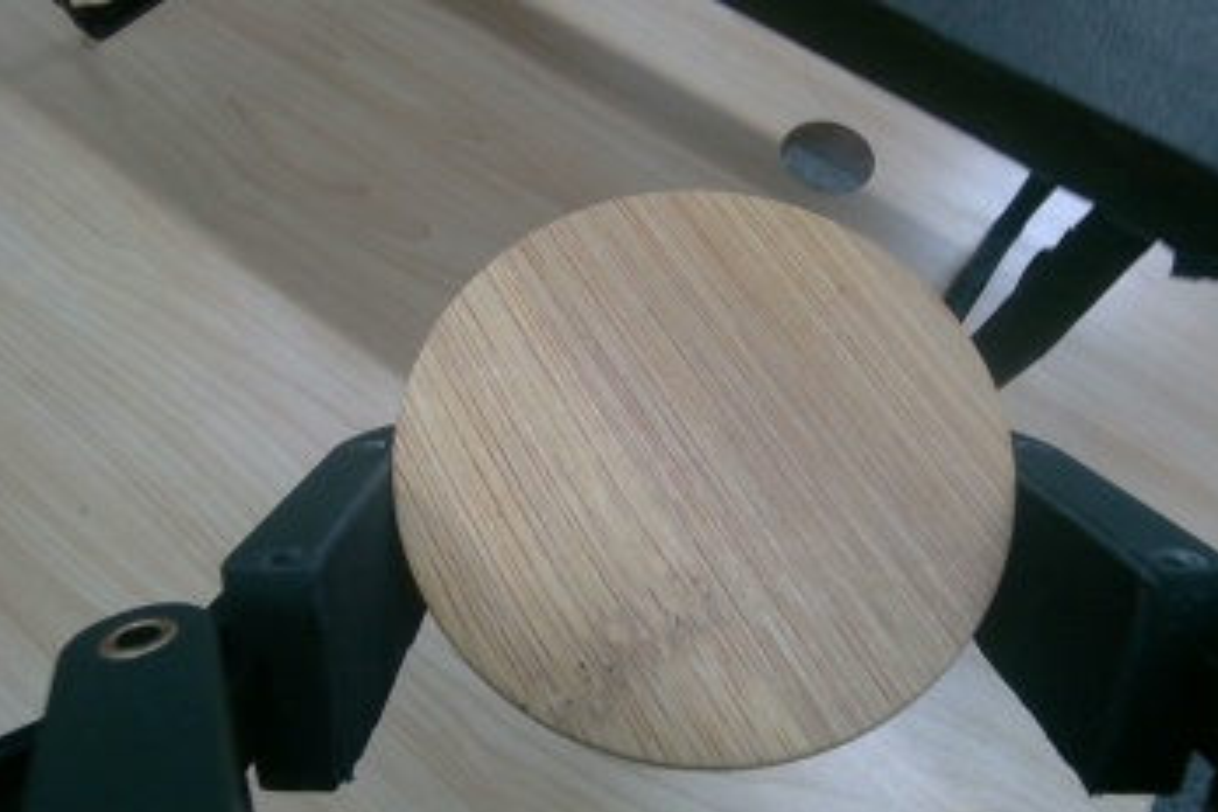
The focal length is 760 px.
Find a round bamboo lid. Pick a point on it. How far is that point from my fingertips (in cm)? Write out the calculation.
Where the fingertips would meet: pixel (682, 464), depth ≈ 11.2 cm
Round bamboo lid: pixel (708, 463), depth ≈ 8.1 cm
Forward = object depth − fingertip depth = 8.1 − 11.2 = -3.1 cm
Right of the fingertips ≈ 0.0 cm
Down from the fingertips ≈ -0.2 cm
Straight-line distance = √(forward² + right² + down²) = √((-3.1)² + 0.0² + (-0.2)²) = 3.1 cm
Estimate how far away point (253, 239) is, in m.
0.347
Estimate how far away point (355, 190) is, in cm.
36.0
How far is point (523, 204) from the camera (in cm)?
36.0
